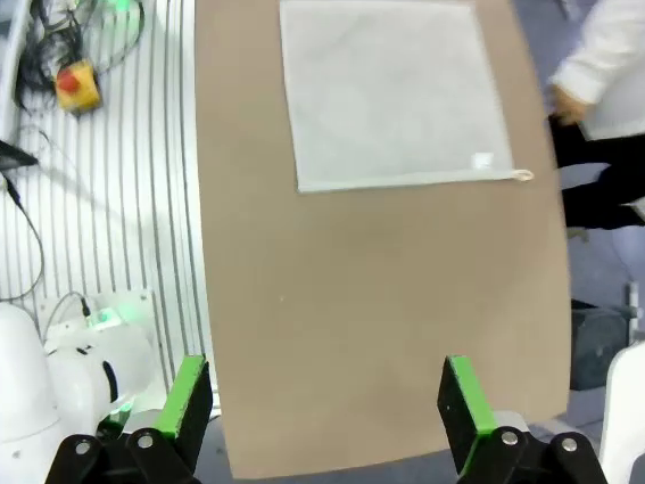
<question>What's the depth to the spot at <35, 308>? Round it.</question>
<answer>0.64 m</answer>
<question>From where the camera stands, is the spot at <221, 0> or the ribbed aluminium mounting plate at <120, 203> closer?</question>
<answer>The spot at <221, 0></answer>
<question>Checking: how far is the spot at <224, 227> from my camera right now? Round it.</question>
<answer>0.57 m</answer>
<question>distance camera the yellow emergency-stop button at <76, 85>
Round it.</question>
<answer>0.62 m</answer>
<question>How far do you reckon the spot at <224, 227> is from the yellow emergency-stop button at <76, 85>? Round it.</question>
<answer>0.41 m</answer>
